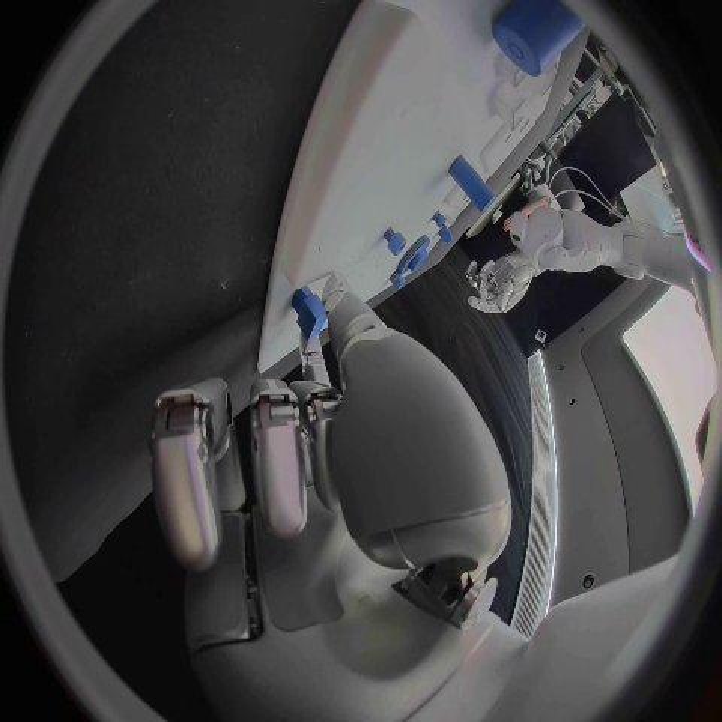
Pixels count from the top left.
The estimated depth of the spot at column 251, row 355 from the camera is 16.3 centimeters.
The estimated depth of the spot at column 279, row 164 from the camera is 6.3 centimeters.
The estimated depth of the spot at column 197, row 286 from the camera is 7.4 centimeters.
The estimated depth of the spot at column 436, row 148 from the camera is 8.7 centimeters.
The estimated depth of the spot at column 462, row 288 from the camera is 173.6 centimeters.
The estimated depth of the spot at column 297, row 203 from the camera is 7.6 centimeters.
